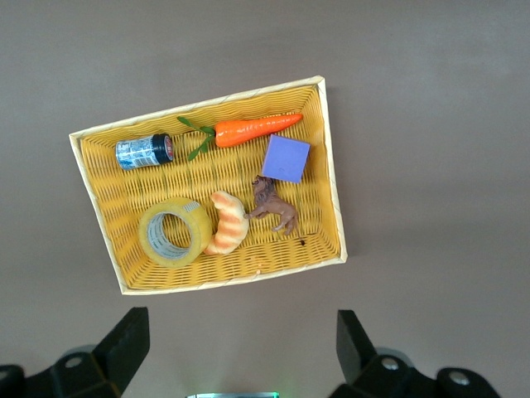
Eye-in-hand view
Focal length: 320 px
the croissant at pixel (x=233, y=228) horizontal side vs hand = Left
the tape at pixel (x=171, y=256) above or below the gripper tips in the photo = Above
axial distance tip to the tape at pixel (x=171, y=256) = 37 centimetres
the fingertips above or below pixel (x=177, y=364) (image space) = Above
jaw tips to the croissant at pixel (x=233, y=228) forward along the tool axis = 37 centimetres
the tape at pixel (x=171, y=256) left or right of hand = Left
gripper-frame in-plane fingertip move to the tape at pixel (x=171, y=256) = Left by 15 centimetres; down by 8 centimetres
